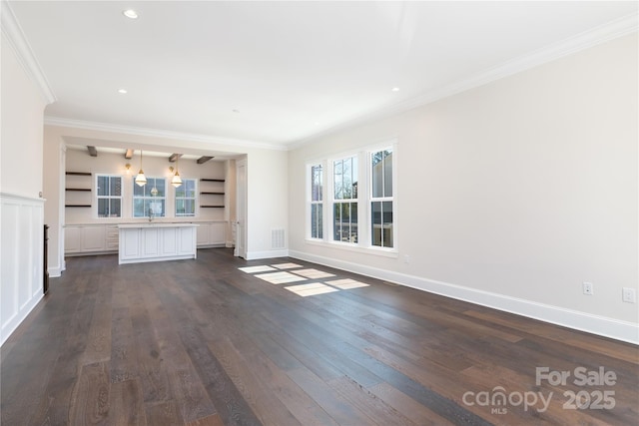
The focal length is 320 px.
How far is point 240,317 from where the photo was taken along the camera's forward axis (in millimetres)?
3451

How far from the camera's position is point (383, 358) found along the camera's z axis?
8.11ft

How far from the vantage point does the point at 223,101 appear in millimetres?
4711

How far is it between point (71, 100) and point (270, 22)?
3.66 meters

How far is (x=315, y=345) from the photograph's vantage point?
107 inches

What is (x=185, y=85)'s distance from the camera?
4.12 metres

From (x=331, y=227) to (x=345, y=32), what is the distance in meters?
4.18

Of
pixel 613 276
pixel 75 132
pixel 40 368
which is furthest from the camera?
pixel 75 132

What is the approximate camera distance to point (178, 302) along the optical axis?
403cm

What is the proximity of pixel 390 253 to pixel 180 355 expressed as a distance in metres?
3.43

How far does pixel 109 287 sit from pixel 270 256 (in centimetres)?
358

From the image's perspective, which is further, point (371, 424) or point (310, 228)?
point (310, 228)

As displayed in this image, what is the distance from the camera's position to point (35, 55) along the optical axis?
3.34m

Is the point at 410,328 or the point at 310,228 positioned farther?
the point at 310,228

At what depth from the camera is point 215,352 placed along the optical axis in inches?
102

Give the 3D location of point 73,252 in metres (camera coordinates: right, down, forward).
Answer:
(-6.45, 1.05, 8.50)

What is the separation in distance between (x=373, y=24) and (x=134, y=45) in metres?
2.28

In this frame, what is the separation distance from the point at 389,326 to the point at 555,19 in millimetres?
3066

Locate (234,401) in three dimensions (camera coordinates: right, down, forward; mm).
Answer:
(-503, 1113, 1912)

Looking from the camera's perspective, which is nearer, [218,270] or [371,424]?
[371,424]

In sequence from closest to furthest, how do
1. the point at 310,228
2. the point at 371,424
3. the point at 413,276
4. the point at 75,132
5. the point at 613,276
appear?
the point at 371,424, the point at 613,276, the point at 413,276, the point at 75,132, the point at 310,228

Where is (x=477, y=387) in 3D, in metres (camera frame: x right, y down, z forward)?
(1.00, 1.11, 2.06)

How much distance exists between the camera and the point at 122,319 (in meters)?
3.38
